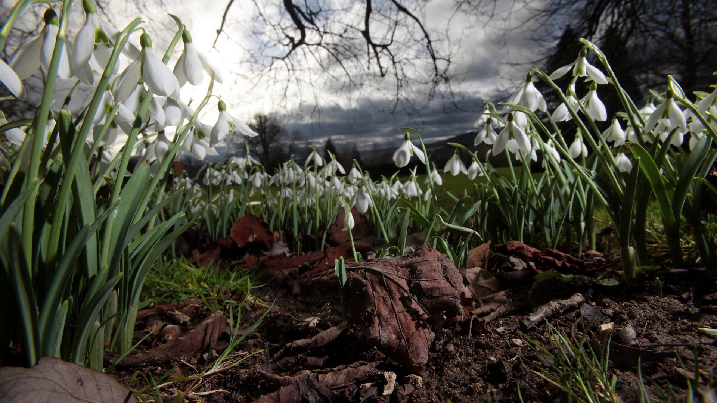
Operator: Estimate the distance that separates the dry leaf fragment at column 181, row 343 and the white petal at column 83, row 44. Report lengths in inches. Answer in JSON.
Robot: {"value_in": 5.7}
Operator: From the camera, how far is the dry brown leaf at column 399, row 304? Report lengths in inches. Answer in JSON.
Robot: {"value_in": 8.3}
Operator: Roughly how long would you say the white petal at column 83, row 44 is? Report lengths in inches. Answer in JSON.
Robot: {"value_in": 0.9}
